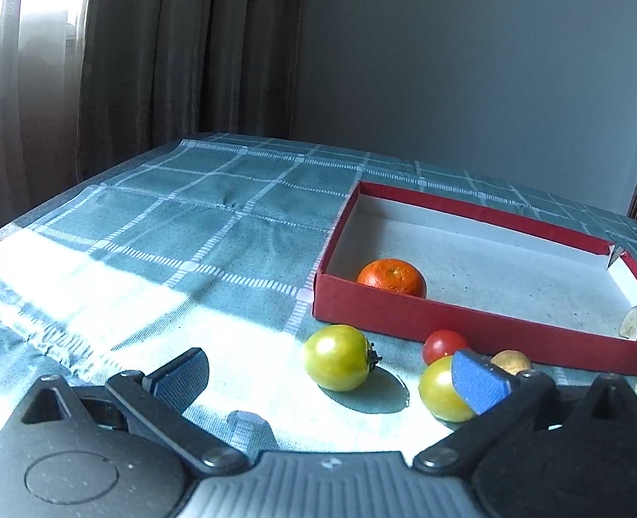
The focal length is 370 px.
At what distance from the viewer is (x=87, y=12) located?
0.496 m

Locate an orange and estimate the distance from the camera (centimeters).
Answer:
(393, 277), 22.0 centimeters

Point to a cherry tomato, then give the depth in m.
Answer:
[443,344], 0.191 m

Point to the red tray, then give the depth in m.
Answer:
(490,328), 0.198 m

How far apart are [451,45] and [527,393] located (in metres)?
1.219

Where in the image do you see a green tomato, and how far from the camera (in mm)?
(338, 357), 168 mm

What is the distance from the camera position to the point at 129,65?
69.2cm

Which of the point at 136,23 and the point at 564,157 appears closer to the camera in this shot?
the point at 136,23

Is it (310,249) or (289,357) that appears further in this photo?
(310,249)

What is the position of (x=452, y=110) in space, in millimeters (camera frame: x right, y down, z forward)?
(432, -487, 1082)

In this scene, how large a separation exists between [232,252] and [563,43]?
3.882 ft

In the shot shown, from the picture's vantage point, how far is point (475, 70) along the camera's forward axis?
993 millimetres

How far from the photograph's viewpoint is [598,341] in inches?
7.23

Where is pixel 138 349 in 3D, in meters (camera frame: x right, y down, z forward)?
(-0.099, 0.049, 0.182)

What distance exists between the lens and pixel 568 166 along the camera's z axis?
96.5cm

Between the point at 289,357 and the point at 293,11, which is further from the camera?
the point at 293,11

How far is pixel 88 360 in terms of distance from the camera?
16.7 cm

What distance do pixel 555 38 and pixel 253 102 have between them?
1.009m

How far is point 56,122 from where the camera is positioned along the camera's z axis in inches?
23.10

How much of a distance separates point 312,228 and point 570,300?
25.0cm

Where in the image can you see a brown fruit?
(512, 361)

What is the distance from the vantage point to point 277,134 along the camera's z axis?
4.265 ft
